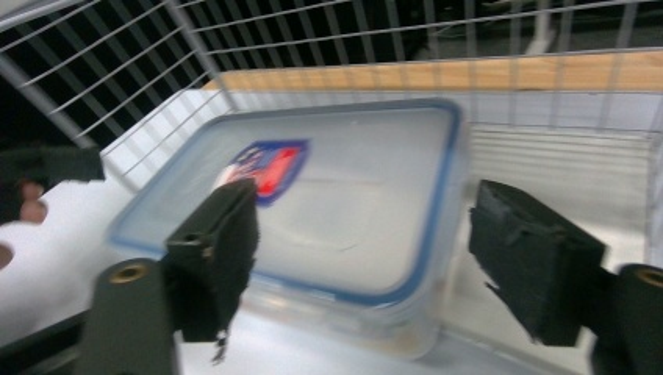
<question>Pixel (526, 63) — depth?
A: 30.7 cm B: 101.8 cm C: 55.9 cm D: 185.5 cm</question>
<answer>A: 30.7 cm</answer>
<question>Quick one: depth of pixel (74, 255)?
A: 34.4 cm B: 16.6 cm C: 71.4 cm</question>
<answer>A: 34.4 cm</answer>
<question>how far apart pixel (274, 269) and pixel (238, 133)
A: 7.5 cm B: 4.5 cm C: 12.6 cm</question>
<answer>C: 12.6 cm</answer>
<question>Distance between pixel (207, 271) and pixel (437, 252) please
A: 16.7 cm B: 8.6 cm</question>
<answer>B: 8.6 cm</answer>
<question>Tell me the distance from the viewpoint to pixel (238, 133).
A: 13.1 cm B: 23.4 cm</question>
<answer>B: 23.4 cm</answer>
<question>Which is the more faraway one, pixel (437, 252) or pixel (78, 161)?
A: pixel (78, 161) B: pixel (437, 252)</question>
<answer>A: pixel (78, 161)</answer>
